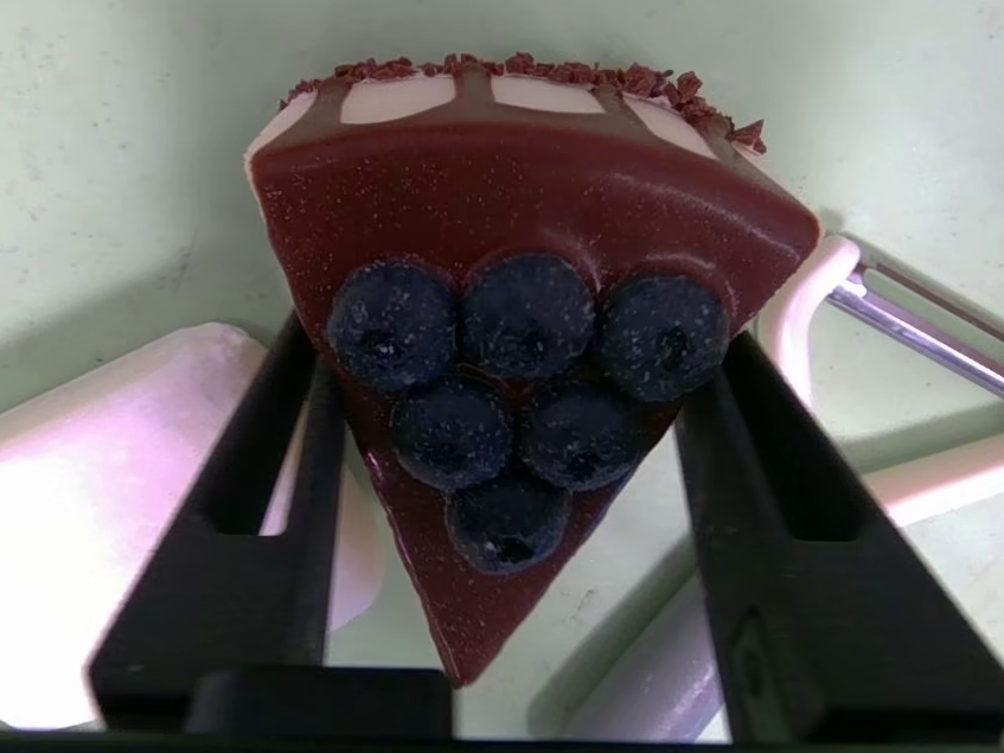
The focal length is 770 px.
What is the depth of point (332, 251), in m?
0.097
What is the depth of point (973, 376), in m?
0.144
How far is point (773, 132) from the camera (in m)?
0.129
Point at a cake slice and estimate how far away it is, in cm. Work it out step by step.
Location: (537, 229)
Edges: (346, 399), (805, 209)
Size in the image = sqrt((805 - 346)^2 + (399 - 209)^2) = 497 px
Actual size ≈ 6.5 cm
Depth = focal length * actual size / size in the image = 770 * 6.5 / 497 = 10.1 cm
